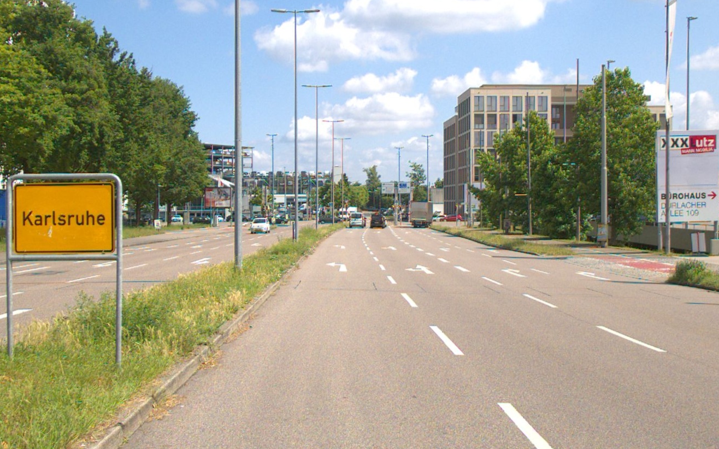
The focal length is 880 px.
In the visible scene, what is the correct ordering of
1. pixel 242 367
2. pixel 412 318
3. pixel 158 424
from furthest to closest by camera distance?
pixel 412 318 → pixel 242 367 → pixel 158 424

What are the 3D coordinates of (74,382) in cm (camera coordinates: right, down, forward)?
(-202, 106, 624)

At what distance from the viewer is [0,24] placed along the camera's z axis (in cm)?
4161

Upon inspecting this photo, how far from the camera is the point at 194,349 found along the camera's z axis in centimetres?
931

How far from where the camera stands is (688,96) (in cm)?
5685

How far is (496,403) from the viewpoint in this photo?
738 cm

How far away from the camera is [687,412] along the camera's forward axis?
23.6ft

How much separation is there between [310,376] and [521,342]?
3932 millimetres

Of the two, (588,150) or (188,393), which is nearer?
(188,393)

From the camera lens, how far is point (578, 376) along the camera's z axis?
8.81 m

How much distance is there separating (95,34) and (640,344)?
172 feet

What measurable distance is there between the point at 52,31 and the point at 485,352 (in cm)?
4903

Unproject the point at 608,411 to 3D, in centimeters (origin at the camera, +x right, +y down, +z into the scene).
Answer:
(204, 145, 721)

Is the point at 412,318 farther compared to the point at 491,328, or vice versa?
the point at 412,318

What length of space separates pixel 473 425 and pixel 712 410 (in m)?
2.25

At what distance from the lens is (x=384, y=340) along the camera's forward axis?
11375mm

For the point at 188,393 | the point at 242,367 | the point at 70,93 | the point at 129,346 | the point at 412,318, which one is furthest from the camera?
the point at 70,93

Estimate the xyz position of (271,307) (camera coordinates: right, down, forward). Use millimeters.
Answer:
(-1540, 1388, 15440)

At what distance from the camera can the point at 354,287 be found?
20958 millimetres

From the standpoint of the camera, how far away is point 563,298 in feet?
61.9

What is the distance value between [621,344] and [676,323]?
3.42 m

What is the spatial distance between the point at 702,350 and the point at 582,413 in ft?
16.1

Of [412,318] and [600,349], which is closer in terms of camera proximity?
[600,349]
